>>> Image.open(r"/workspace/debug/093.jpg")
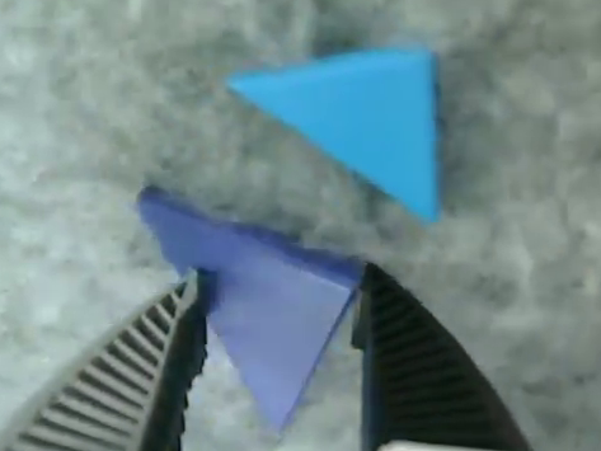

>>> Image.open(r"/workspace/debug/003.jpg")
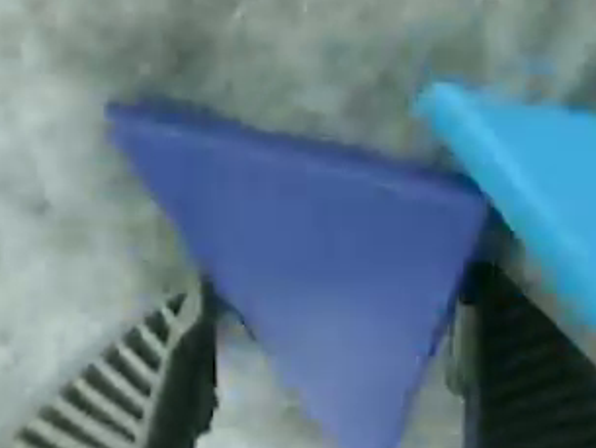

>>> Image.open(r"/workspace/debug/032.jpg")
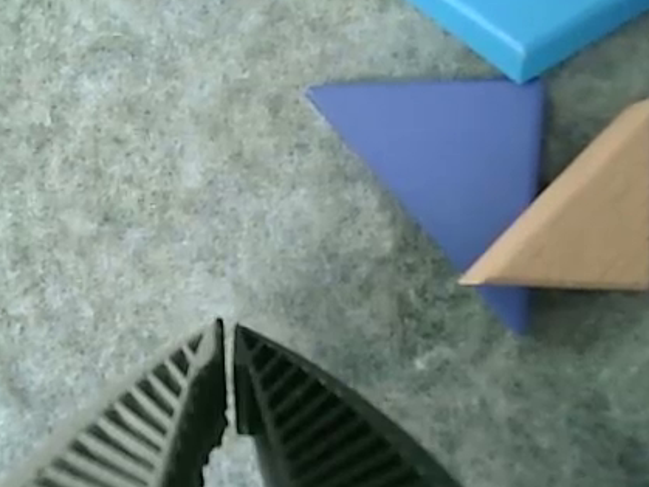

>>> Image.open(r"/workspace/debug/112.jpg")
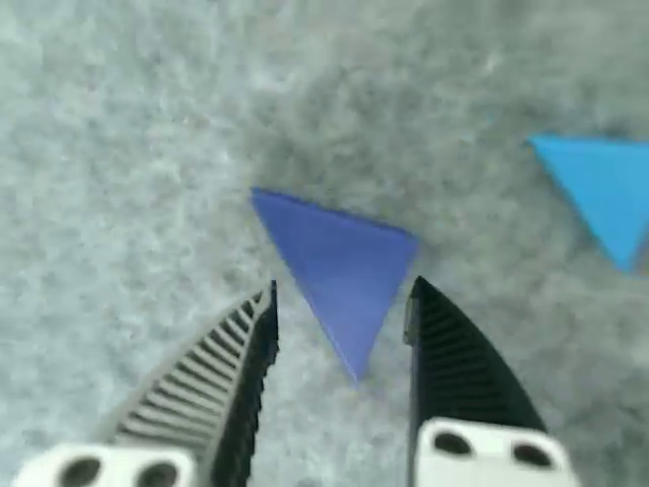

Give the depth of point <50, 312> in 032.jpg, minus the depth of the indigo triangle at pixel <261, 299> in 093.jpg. 1.4 inches.
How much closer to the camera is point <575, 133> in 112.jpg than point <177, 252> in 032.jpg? 1.4 inches.
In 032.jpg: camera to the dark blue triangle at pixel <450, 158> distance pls 5.1 inches.
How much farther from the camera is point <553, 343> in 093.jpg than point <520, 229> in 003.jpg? 1.6 inches.
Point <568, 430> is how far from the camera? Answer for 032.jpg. 5.0 inches.
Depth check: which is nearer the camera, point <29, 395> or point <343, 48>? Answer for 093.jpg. Point <343, 48>.
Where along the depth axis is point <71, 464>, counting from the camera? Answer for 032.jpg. 3.5 inches.
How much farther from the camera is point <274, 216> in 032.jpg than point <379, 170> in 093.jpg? 1.6 inches.
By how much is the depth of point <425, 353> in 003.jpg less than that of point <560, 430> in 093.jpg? 1.5 inches.
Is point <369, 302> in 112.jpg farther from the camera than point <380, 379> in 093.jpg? Yes.
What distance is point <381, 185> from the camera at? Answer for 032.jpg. 5.3 inches.
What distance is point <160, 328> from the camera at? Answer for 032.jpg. 5.6 inches.
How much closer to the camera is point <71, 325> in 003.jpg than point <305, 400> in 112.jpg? 1.1 inches.
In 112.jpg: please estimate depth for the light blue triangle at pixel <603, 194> 4.2 inches.
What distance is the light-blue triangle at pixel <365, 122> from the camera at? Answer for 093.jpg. 3.7 inches.
